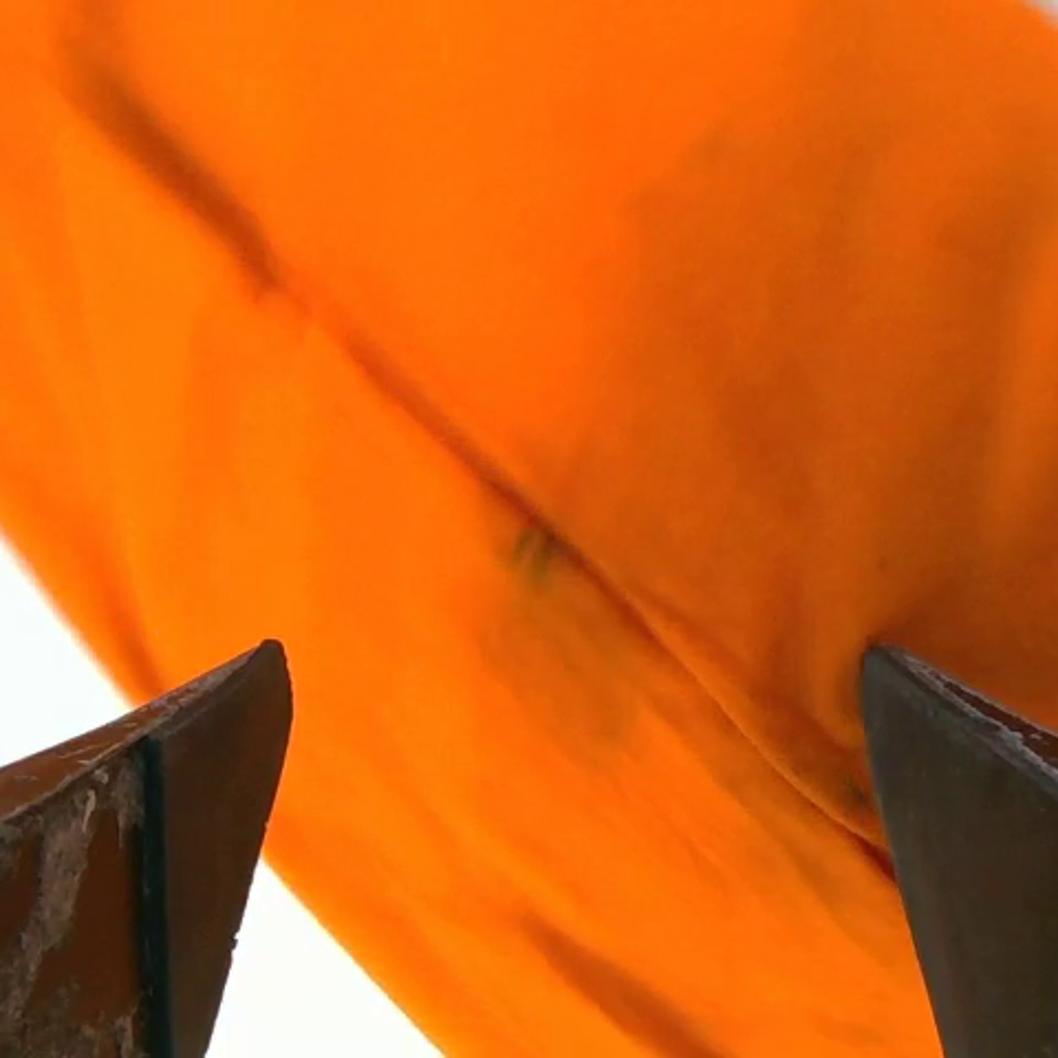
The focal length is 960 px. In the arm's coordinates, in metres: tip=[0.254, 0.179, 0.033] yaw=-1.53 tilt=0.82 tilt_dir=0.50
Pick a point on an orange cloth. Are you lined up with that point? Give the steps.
Orange cloth: pixel (576, 353)
Where the gripper would land if lowered straight down: (621, 640)
Offset right in the picture ≈ -0.007 m
Offset up in the picture ≈ 0.048 m
Picture right, in the arm's axes = (cos(yaw), sin(yaw)) = (cos(-1.53), sin(-1.53)) = (0.041, -0.999)
Picture up, in the arm's axes = (-sin(yaw), cos(yaw)) = (0.999, 0.041)
Move = offset right × picture right + offset up × picture up = -0.007 × (0.041, -0.999) + 0.048 × (0.999, 0.041) = (0.048, 0.009) m
Target = tip + move = (0.254, 0.179) + (0.048, 0.009) = (0.302, 0.188) m
Length of the move = √(0.048² + 0.009²) = 0.049 m
Lined up (within 0.02 m)? 0.049 ≥ 0.02, so no
